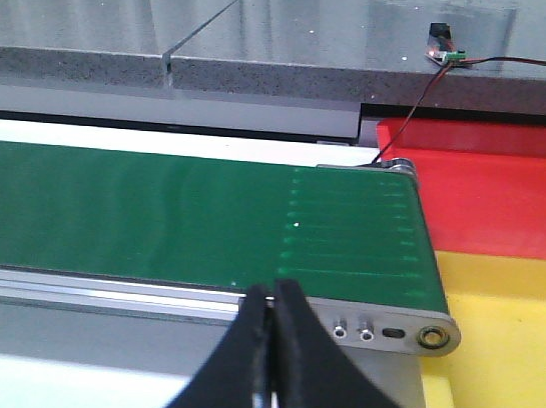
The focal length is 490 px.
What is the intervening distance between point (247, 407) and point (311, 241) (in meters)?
0.239

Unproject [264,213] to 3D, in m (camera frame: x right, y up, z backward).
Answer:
(-0.005, -0.006, -0.331)

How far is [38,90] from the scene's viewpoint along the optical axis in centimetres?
60.2

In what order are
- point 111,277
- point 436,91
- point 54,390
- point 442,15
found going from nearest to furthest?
point 111,277 → point 54,390 → point 436,91 → point 442,15

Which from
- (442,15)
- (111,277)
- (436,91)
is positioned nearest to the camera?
(111,277)

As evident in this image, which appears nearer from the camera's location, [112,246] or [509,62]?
[112,246]

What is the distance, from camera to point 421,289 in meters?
0.270

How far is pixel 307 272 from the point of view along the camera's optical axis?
11.05 inches

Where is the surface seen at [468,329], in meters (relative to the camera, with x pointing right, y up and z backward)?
(0.131, -0.084, -0.339)

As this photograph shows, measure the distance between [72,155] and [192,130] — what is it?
23.3cm

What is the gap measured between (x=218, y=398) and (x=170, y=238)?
0.789ft

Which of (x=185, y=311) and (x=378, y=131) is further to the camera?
(x=378, y=131)

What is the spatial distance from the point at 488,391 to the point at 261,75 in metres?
0.381

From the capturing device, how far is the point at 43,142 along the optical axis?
57.3cm

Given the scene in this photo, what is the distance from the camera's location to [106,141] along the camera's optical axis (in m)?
0.579

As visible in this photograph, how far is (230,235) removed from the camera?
0.309 m

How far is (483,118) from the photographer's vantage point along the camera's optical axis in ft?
1.826

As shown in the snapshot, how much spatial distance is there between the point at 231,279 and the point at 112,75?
0.386m

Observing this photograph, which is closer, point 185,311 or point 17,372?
point 185,311

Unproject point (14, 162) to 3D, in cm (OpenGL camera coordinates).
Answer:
(-19.9, 3.2, -38.1)

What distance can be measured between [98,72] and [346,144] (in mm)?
302

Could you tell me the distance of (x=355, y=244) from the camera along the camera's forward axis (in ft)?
0.999

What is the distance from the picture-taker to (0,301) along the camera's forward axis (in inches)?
11.43
